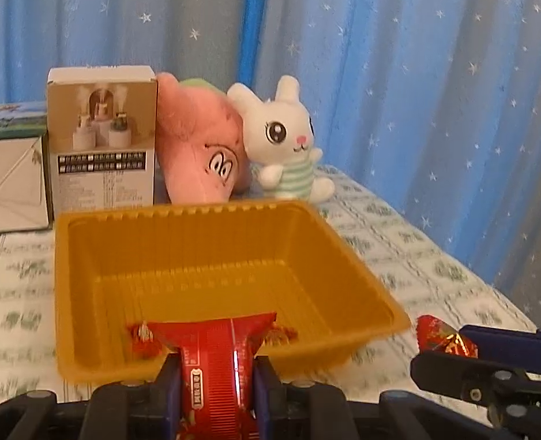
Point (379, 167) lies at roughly 92.7 centimetres from the camera.
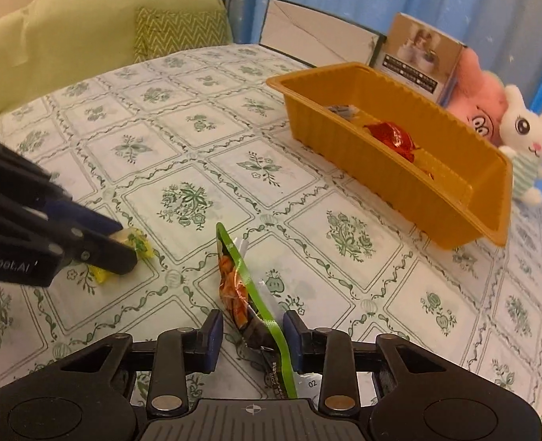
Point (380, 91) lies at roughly 38.4 centimetres from the camera.
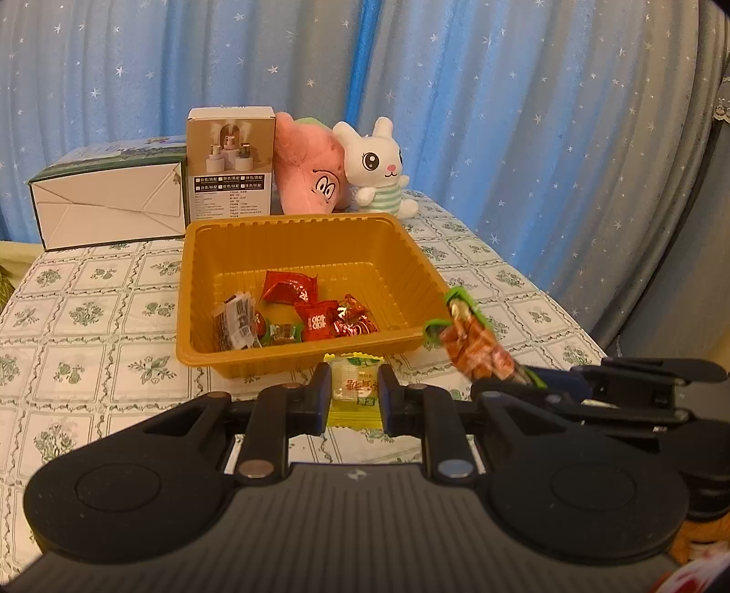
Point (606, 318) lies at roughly 110.1 centimetres from the camera.
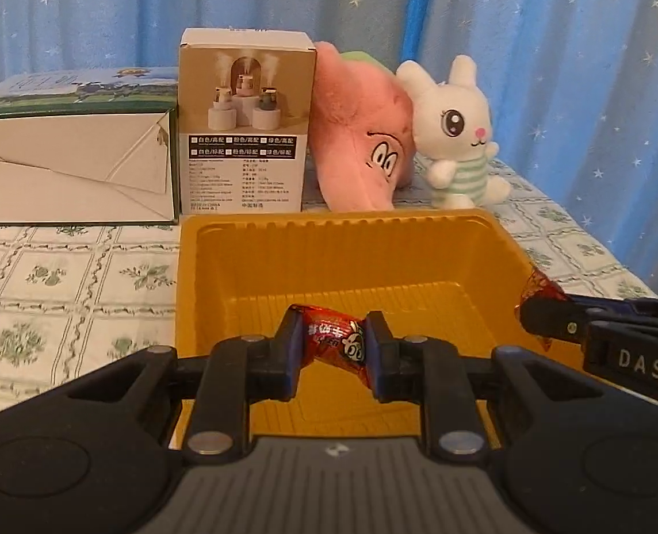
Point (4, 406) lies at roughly 22.7 centimetres from the camera.
